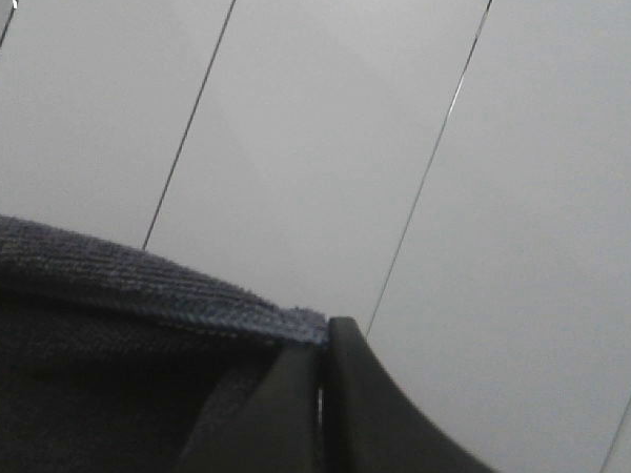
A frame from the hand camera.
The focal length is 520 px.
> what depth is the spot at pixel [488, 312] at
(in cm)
about 52.5 cm
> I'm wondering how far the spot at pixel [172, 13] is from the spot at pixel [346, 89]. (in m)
about 0.179 m
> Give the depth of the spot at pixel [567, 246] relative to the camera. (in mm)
about 513 mm
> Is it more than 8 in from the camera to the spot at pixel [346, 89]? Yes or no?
yes
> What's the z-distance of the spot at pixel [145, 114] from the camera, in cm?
about 51.1 cm
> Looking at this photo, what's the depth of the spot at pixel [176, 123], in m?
about 0.511 m
